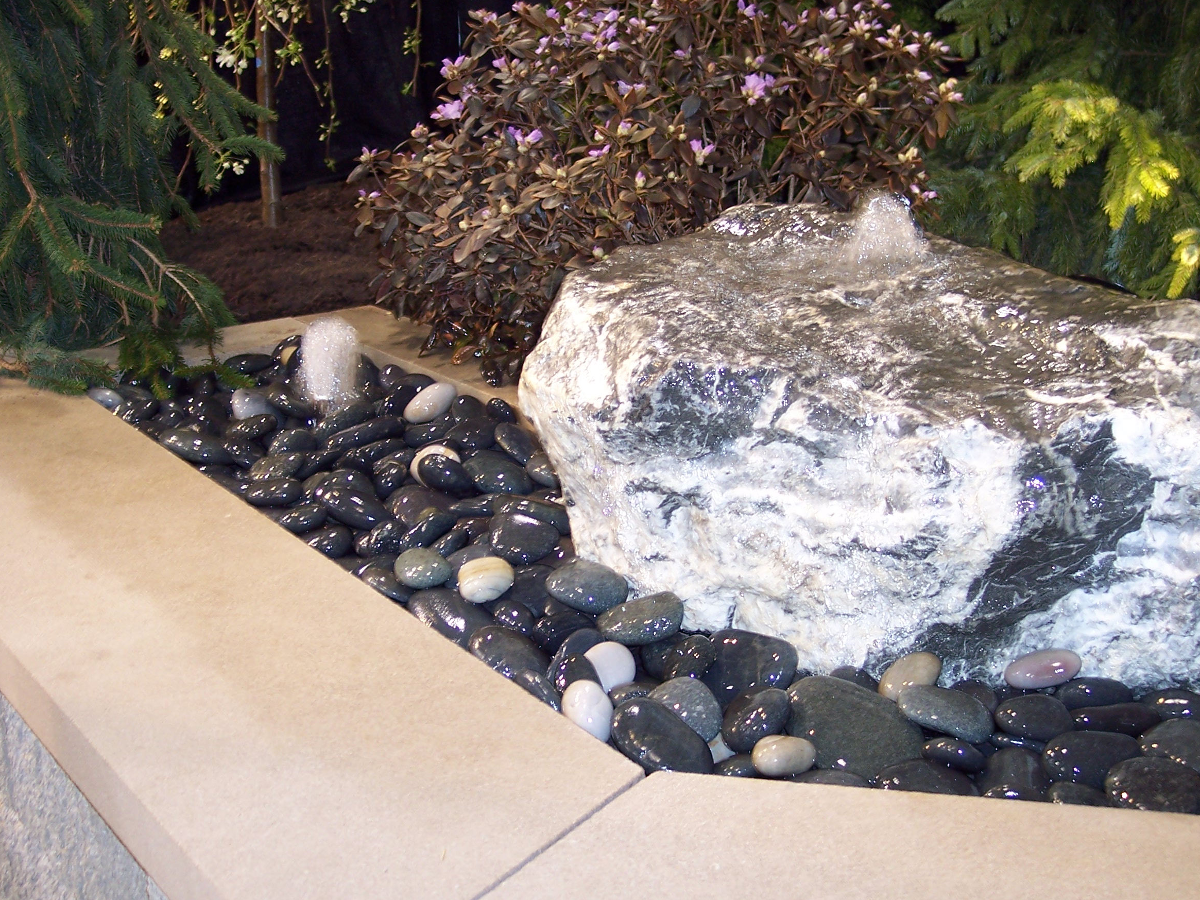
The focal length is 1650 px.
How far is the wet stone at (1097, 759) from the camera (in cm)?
168.1
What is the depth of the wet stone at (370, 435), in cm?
270.3
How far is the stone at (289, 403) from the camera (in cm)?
291.4
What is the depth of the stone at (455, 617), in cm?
197.0
